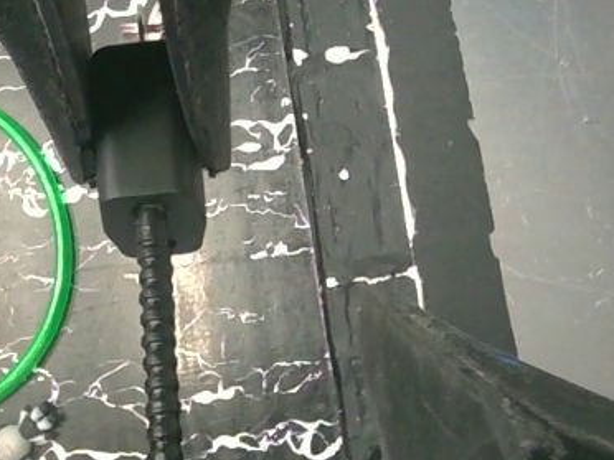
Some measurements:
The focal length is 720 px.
<question>is point (350, 137) further away than 800 millimetres from cam</question>
<answer>no</answer>
<question>For this image, determine the depth of point (256, 340). Give it in millimeters. No need to be exact.</question>
<answer>511</answer>
<question>need distance point (335, 152) to point (18, 436)
Give it in millimeters. No need to be exact.</question>
<answer>310</answer>
<question>Estimate the distance between the camera and point (86, 361). Give it in millimeters. No need to be exact.</question>
<answer>511</answer>
<question>Distance of point (137, 328) from the lens, in millimeters? No need to be exact.</question>
<answer>514</answer>
<question>Estimate the camera's range to point (335, 152). Give it in millimeters. No need to be exact.</question>
<answer>528</answer>
<question>How far does point (18, 436) lie from the point of view of this shot, in millimeters? No need to be exact.</question>
<answer>494</answer>
<question>How far from the camera would you say point (335, 337) is, in millimeters? No need to be exact.</question>
<answer>512</answer>
